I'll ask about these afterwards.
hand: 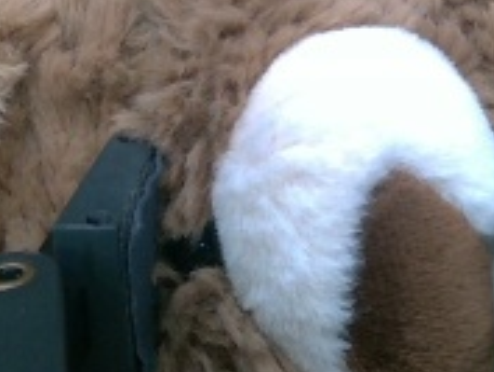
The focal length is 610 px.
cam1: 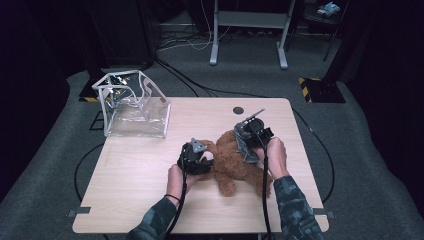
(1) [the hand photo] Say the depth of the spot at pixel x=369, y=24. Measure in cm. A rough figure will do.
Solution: approximately 10 cm
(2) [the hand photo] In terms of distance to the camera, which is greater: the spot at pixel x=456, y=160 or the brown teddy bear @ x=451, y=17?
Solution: the brown teddy bear @ x=451, y=17
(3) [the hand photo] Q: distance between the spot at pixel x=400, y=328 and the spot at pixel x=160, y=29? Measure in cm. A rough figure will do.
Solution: approximately 6 cm
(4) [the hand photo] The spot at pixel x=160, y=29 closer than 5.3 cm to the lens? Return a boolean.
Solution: false
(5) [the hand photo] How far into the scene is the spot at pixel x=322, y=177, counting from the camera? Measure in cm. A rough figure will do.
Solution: approximately 8 cm
